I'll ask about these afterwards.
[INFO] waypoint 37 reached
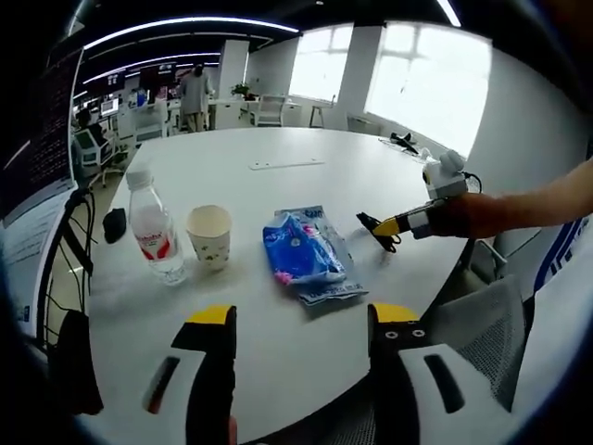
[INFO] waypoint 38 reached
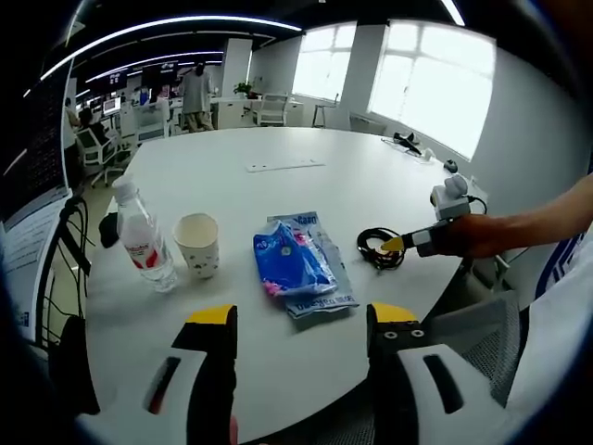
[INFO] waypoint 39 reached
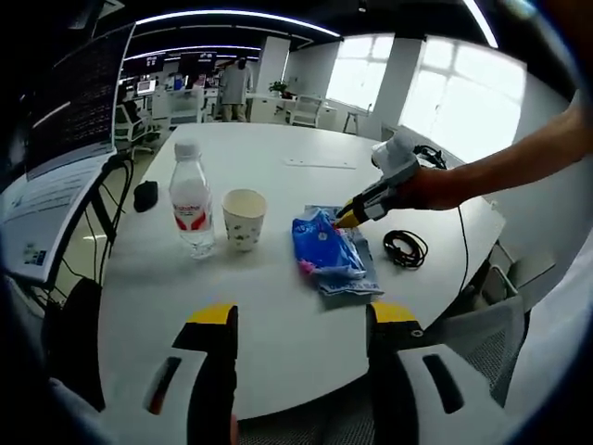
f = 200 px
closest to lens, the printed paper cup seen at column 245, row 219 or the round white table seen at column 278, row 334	The round white table
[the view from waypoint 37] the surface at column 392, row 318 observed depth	0.09 meters
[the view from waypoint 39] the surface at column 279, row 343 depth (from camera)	0.21 meters
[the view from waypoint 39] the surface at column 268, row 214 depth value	0.39 meters
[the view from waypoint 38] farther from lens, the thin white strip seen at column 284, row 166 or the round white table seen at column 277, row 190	The thin white strip
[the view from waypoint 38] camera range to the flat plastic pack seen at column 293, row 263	0.29 meters
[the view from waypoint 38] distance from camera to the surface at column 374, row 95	2.49 meters
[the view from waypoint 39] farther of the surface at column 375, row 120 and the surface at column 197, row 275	The surface at column 375, row 120
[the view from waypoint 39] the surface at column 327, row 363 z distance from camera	0.19 meters
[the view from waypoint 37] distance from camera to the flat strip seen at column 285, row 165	0.64 meters
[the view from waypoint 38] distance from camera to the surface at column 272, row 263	0.30 meters
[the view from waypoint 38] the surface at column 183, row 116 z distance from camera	2.16 meters
